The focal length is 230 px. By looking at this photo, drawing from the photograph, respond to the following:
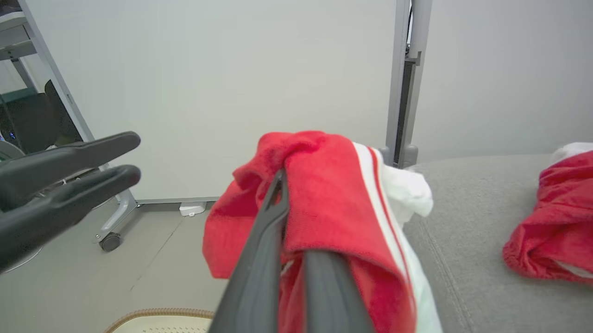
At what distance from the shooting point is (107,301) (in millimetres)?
609

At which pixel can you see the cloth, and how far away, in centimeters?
[329,194], 7.4 centimeters

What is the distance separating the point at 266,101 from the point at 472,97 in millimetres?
562

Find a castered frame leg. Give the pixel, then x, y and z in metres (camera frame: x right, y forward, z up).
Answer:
[111,241], at (-0.641, 0.773, -0.266)

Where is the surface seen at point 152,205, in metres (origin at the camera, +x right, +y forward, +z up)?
(-0.621, 0.980, -0.175)

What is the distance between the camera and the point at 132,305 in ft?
1.941

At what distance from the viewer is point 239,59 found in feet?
1.946

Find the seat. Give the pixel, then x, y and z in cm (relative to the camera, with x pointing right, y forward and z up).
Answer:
[486,222], at (23.0, 26.2, -6.8)

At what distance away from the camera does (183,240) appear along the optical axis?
0.782 metres

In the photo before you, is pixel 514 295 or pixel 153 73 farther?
pixel 153 73

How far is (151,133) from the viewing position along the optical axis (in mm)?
731

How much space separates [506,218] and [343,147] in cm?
29.1

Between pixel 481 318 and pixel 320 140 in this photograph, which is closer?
pixel 320 140

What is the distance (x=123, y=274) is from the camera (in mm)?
683

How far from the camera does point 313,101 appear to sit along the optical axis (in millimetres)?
637

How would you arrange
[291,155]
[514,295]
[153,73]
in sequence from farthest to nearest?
[153,73]
[514,295]
[291,155]

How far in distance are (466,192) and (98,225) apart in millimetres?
1220

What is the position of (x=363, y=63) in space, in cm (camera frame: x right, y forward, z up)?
(17.6, 57.5, 26.3)

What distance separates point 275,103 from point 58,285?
35.09 inches

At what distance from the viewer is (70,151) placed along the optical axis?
0.113 m
